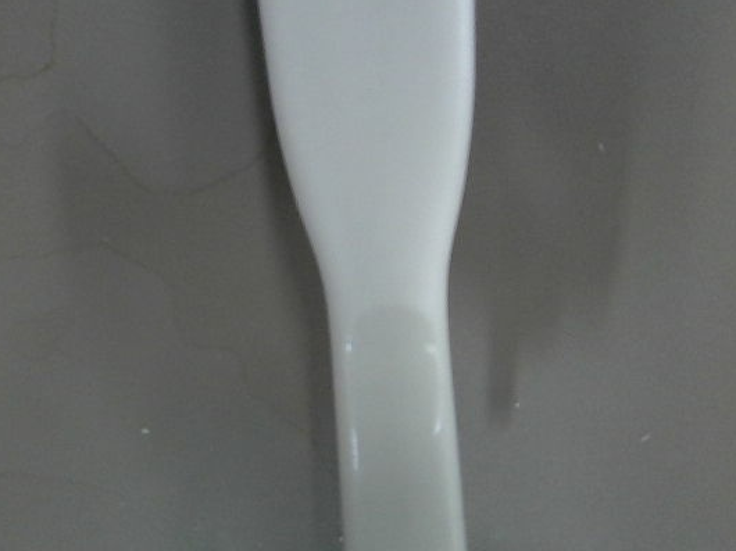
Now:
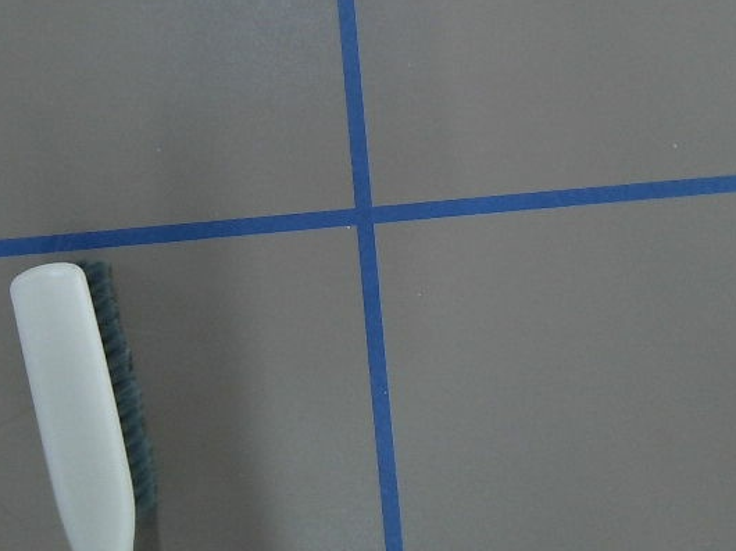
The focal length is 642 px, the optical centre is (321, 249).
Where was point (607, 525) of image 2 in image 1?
out of view
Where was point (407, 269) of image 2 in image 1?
out of view
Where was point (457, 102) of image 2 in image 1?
out of view
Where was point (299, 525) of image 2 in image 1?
[685, 262]
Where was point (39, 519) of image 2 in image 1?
[165, 167]
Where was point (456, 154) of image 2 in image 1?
out of view
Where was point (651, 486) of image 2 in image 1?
out of view
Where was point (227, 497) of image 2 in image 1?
[558, 185]
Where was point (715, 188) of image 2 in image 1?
out of view
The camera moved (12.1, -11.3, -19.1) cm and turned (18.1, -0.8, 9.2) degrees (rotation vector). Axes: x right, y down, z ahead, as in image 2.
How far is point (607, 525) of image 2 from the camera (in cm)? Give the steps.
Match in image 1: out of view, so can't triangulate
Depth: about 36.3 cm
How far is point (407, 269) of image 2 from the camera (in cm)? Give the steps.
Match in image 1: out of view, so can't triangulate
Depth: about 36.8 cm
